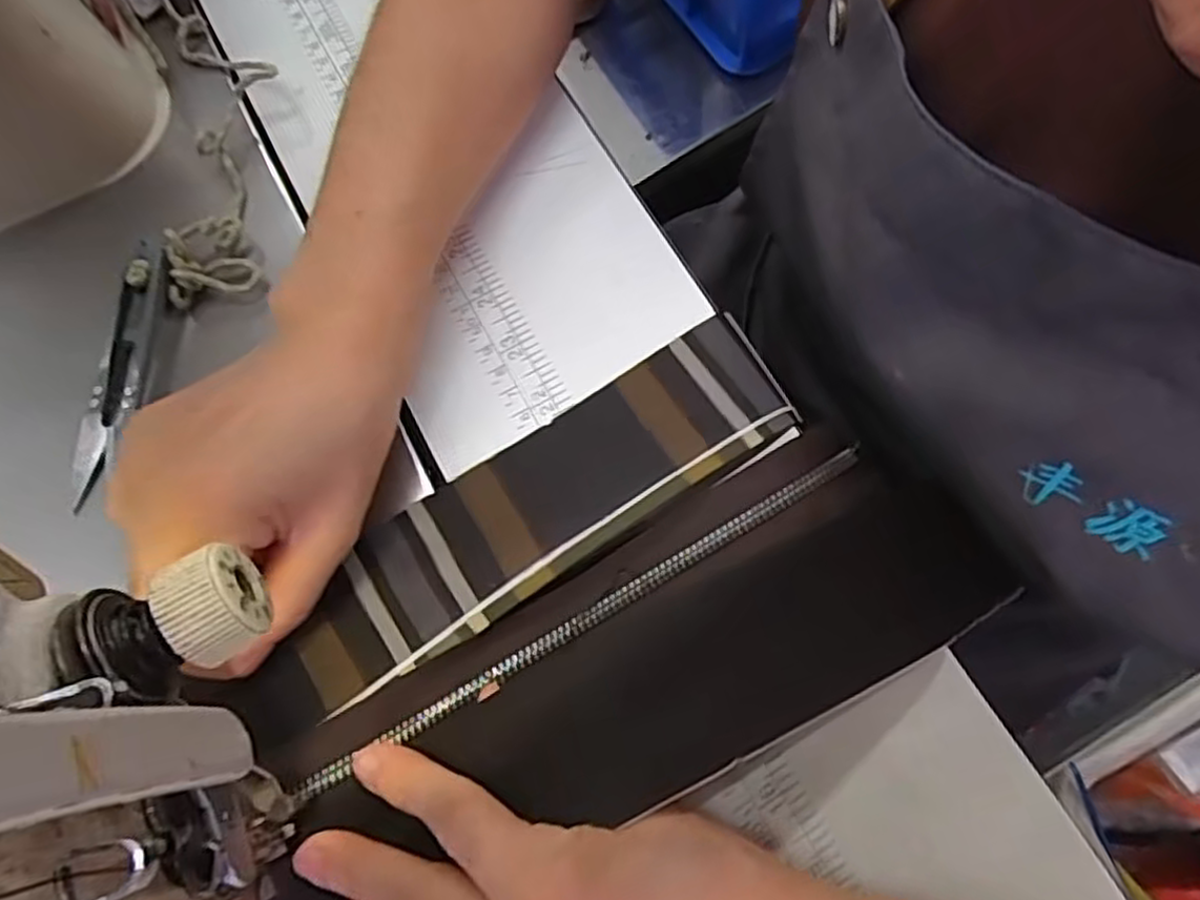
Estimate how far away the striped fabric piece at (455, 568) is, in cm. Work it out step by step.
Endpoints: (197, 701), (756, 359)
Physical span ≈ 22.7 cm
Span in the image = √((756 - 197)² + (701 - 359)²) = 655 px
Focal length ≈ 750 px
Depth = focal length × physical span / span in the image = 750 × 22.7 / 655 = 26.0 cm
